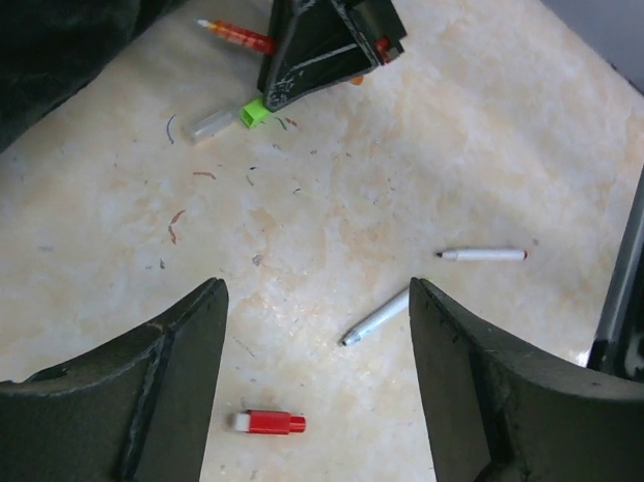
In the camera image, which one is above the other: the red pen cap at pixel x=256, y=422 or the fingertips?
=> The fingertips appear above the red pen cap at pixel x=256, y=422 in the camera image.
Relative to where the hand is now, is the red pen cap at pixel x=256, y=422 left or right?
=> Left for the red pen cap at pixel x=256, y=422.
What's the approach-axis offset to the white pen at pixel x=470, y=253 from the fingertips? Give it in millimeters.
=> Approximately 131 mm.
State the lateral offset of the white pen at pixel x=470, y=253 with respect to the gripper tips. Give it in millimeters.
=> My estimate is 118 mm right.
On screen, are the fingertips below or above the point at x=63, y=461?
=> The fingertips appear above the point at x=63, y=461 in the picture.
